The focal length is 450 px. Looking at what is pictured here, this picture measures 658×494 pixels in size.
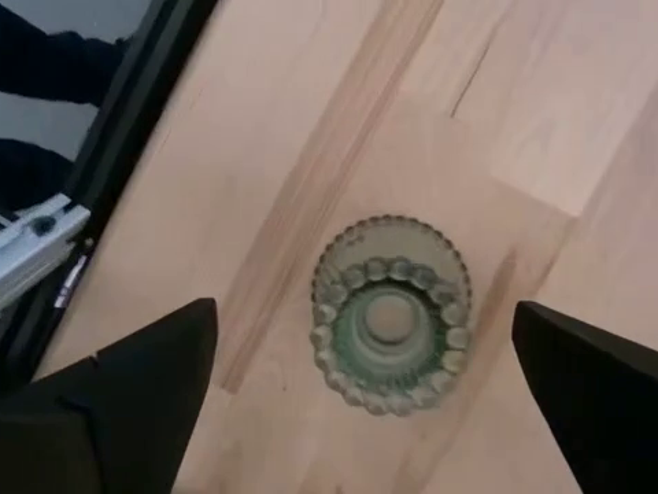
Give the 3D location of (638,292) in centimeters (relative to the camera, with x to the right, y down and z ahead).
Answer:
(12.7, 1.9, 18.1)

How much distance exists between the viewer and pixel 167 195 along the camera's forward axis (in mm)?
209

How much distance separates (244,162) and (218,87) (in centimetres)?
3.7

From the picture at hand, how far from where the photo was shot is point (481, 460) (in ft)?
0.62

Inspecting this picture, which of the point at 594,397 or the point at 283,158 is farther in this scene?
the point at 283,158

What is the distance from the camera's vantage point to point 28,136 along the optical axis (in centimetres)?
21.6

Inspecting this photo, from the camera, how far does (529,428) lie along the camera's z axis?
0.19 metres

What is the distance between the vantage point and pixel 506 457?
7.43 inches

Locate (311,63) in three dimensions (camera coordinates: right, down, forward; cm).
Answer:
(-0.8, -8.2, 19.9)

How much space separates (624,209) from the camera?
0.18 meters

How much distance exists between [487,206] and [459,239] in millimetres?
18

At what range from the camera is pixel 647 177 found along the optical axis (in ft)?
0.59

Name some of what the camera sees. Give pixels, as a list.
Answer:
- olive-grey glass candle stick holder (388, 316)

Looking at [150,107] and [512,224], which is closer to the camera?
[512,224]

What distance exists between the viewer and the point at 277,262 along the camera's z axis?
0.20 m

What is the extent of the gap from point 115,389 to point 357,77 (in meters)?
0.17

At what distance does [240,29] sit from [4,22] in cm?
12.0
